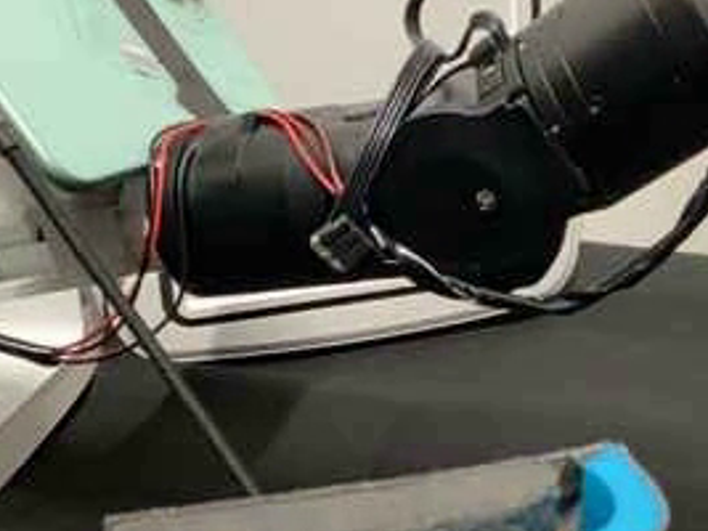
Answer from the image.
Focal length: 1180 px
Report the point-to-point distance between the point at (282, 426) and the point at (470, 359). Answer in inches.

4.8 inches

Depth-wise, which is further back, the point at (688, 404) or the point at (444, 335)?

the point at (444, 335)

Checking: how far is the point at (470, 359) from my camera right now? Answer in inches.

25.3 inches

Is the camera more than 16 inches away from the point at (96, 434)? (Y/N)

Y

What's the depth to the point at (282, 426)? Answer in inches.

22.7 inches

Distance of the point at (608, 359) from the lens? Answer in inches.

24.9 inches

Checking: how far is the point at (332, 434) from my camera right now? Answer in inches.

22.4 inches

